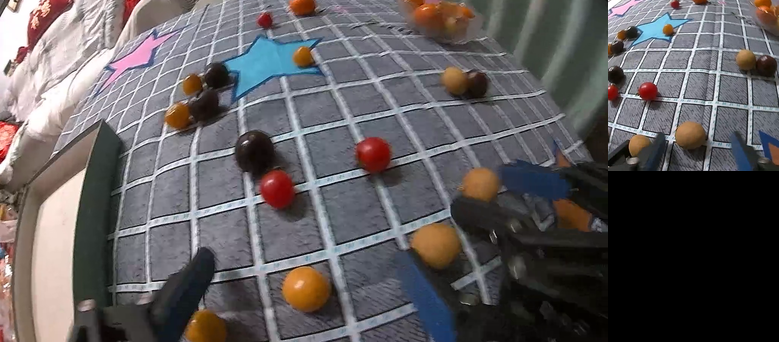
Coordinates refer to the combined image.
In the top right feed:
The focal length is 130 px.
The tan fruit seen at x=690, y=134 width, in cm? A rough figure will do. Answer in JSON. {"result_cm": 3}
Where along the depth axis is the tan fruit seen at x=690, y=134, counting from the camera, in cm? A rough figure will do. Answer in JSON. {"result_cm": 11}
